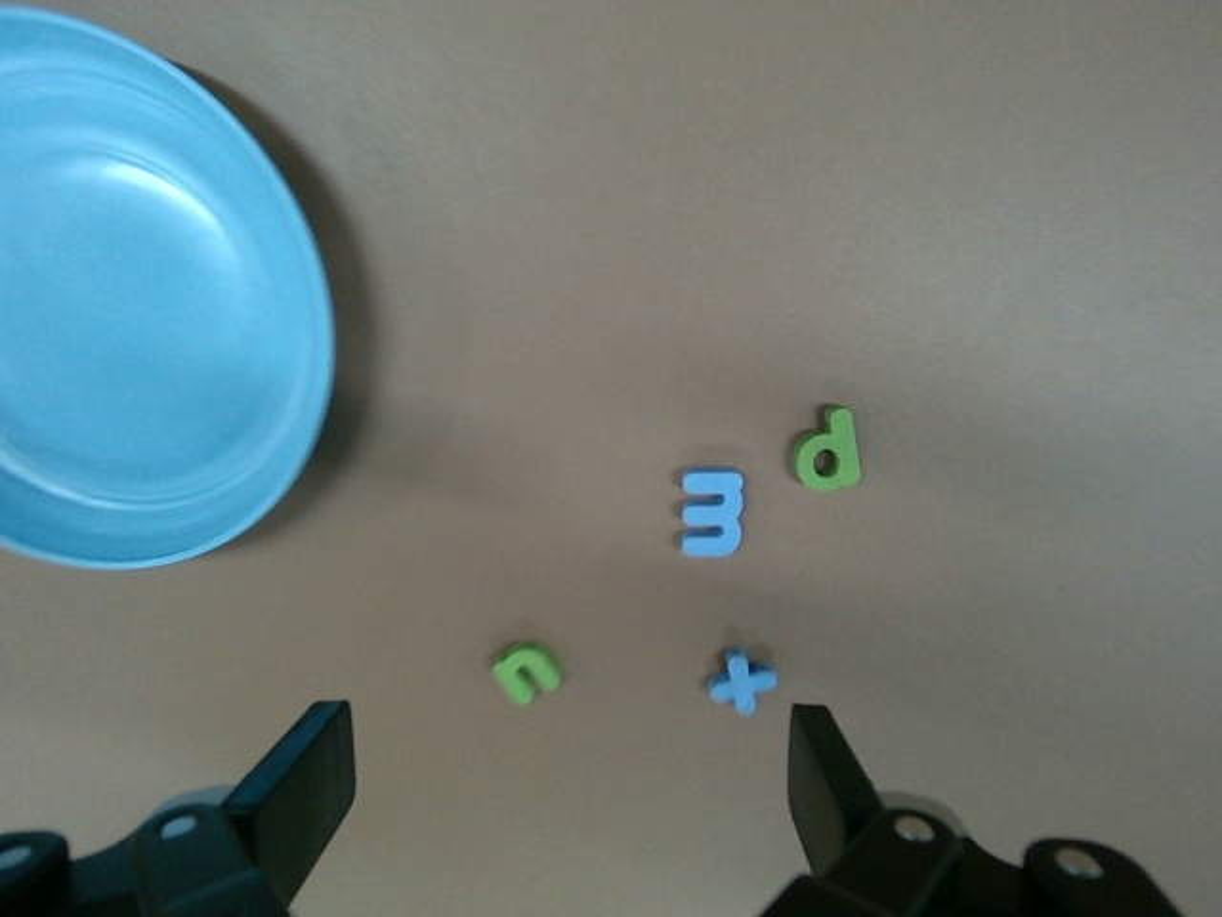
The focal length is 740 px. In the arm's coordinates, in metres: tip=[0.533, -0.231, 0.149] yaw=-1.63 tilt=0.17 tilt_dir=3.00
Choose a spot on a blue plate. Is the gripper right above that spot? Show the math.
Blue plate: pixel (167, 339)
Where the gripper would land: (597, 520)
Offset right in the picture ≈ -0.168 m
Offset up in the picture ≈ 0.080 m
Picture right, in the arm's axes = (cos(yaw), sin(yaw)) = (cos(-1.63), sin(-1.63)) = (-0.059, -0.998)
Picture up, in the arm's axes = (-sin(yaw), cos(yaw)) = (0.998, -0.059)
Move = offset right × picture right + offset up × picture up = -0.168 × (-0.059, -0.998) + 0.080 × (0.998, -0.059) = (0.090, 0.163) m
Target = tip + move = (0.533, -0.231) + (0.090, 0.163) = (0.623, -0.068) m
Length of the move = √(0.090² + 0.163²) = 0.186 m
Lined up (within 0.02 m)? 0.186 ≥ 0.02, so no
